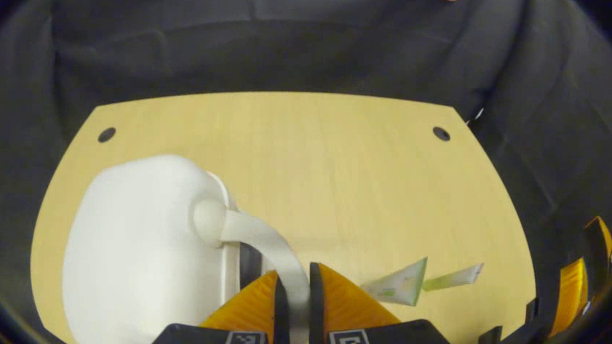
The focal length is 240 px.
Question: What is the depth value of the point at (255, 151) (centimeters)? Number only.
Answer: 50.6

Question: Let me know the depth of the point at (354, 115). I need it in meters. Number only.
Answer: 0.623

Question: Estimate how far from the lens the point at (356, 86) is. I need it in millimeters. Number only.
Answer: 849

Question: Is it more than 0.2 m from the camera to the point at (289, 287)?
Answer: Nope.

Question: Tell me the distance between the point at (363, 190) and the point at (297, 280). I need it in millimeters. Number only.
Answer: 368

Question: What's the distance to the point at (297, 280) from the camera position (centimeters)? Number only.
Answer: 12.1

